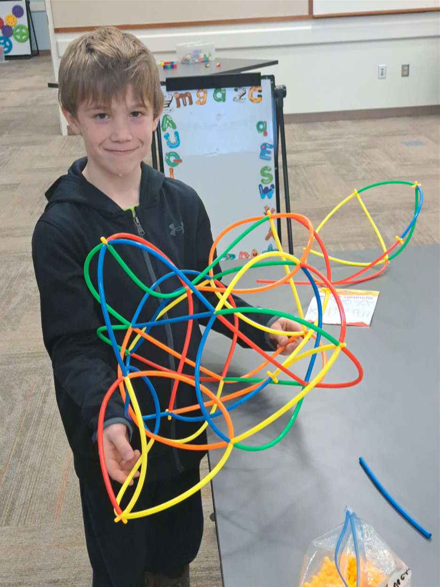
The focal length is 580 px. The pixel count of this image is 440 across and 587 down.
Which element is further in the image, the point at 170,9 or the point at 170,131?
the point at 170,9

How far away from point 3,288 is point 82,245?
1.91 metres

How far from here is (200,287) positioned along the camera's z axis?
67cm

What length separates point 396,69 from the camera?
474cm

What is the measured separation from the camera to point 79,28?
438 centimetres

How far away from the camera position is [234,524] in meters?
0.60

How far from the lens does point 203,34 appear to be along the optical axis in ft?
14.7

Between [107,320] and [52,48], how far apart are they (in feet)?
14.4

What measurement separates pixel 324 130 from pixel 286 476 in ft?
14.3

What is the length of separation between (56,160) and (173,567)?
3485 mm

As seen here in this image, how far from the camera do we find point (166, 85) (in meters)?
2.30

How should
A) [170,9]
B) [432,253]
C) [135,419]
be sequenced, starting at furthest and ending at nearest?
[170,9] → [432,253] → [135,419]

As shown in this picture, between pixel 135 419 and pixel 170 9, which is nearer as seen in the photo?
pixel 135 419

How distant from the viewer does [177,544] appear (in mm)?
1045

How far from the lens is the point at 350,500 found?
62 centimetres

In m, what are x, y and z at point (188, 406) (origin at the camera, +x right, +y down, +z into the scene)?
(-0.05, 0.18, 0.93)

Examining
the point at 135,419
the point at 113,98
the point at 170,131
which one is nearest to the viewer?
the point at 135,419

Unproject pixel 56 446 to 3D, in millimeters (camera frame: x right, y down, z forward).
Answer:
(-476, 444, 1692)

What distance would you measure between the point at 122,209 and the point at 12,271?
2012 millimetres

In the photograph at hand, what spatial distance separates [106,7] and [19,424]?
363cm

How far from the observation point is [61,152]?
13.9ft

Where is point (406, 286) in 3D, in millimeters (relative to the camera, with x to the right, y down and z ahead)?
(332, -12, 1039)

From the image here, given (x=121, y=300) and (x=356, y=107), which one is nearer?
(x=121, y=300)
